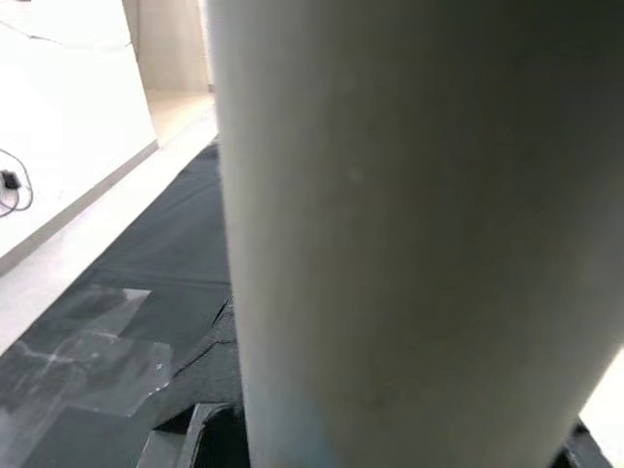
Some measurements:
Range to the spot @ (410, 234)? ~0.042 m
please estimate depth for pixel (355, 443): ~0.061 m
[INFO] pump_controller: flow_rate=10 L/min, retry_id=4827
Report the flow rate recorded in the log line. The flow rate is 10 L/min.
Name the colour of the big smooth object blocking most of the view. Grey
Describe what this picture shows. A big, smooth, rounded grey object fills much of the view, with a dark sheet, a pale wall and a dark cable behind it.
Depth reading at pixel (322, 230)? ~0.045 m
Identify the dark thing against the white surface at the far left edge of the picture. It is a dark cable with a small black block, which looks like a plug or connector.
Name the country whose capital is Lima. Lima is the capital of Peru.
